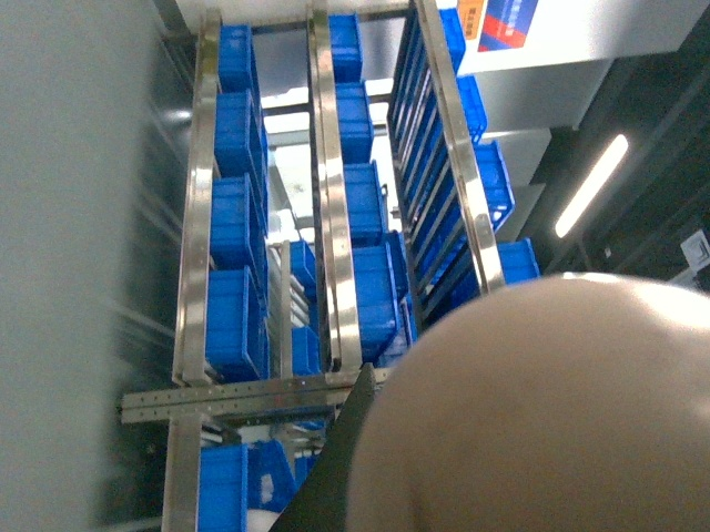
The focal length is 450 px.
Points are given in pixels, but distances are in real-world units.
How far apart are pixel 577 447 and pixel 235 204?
1.876 meters

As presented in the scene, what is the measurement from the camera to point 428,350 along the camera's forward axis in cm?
7.8

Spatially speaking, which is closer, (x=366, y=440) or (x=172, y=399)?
(x=366, y=440)

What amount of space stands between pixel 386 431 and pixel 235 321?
164.0 centimetres

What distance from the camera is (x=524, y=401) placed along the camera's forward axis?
0.063m

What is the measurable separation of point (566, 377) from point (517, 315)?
1.3cm

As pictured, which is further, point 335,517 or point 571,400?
point 335,517

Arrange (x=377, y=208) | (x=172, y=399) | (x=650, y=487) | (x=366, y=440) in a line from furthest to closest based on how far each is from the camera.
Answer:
(x=377, y=208) > (x=172, y=399) > (x=366, y=440) > (x=650, y=487)

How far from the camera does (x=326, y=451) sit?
96 mm

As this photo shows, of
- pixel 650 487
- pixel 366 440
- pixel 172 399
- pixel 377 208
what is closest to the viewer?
pixel 650 487

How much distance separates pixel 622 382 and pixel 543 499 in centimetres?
1.9

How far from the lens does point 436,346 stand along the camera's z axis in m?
0.077

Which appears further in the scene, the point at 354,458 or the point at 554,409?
the point at 354,458

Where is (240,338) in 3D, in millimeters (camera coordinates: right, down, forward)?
(-452, 223, 1611)

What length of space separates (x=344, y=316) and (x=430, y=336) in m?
1.508

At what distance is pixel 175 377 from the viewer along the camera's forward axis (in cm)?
154.0

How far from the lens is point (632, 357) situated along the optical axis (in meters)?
0.062

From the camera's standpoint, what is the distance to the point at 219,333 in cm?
162.0

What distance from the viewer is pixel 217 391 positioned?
160.8 cm

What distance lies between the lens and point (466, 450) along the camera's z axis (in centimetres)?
6.3

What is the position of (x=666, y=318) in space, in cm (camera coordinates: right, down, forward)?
(4.5, 0.6, 6.6)

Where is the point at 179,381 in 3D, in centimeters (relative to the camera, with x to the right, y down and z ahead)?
(-64.3, 36.3, 153.4)

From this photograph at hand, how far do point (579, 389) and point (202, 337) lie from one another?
5.407ft
